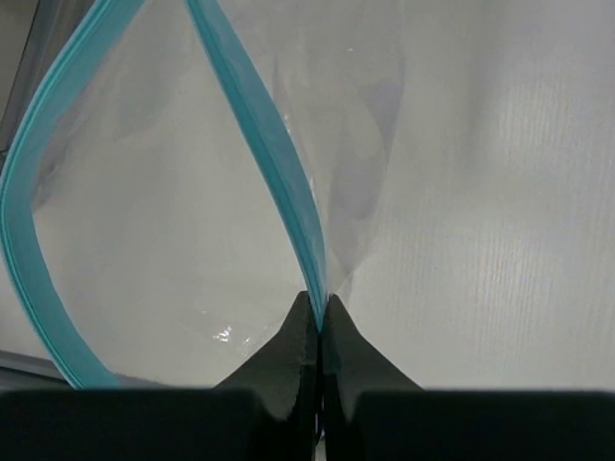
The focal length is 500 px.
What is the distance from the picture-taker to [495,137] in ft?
0.88

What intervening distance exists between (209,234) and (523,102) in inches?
8.40

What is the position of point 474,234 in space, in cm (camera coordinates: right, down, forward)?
(9.8, 0.3, 28.6)

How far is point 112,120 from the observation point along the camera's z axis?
34.1 cm

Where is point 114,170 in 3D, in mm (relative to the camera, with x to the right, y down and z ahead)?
(-136, -42, 353)

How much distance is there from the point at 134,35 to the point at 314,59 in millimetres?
120

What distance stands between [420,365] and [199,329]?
0.539ft

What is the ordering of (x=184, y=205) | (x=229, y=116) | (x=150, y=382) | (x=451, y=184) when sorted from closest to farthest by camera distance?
(x=451, y=184) → (x=229, y=116) → (x=184, y=205) → (x=150, y=382)

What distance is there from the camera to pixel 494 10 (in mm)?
250

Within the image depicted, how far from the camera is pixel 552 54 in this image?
0.25 meters

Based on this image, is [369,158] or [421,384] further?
[421,384]

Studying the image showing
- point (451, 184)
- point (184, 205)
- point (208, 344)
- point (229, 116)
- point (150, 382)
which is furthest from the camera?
point (150, 382)

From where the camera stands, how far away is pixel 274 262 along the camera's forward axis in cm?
33.5

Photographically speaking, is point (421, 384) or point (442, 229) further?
point (421, 384)

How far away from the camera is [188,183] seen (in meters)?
0.34

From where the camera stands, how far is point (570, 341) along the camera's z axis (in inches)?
11.32

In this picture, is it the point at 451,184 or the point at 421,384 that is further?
the point at 421,384

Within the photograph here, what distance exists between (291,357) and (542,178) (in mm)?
222

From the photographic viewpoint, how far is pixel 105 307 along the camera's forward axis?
1.299 ft

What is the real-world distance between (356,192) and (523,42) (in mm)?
120

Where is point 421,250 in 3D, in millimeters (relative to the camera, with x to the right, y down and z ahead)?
(70, 12, 299)

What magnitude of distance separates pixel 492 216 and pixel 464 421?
26.6 centimetres

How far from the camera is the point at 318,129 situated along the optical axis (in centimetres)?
29.7
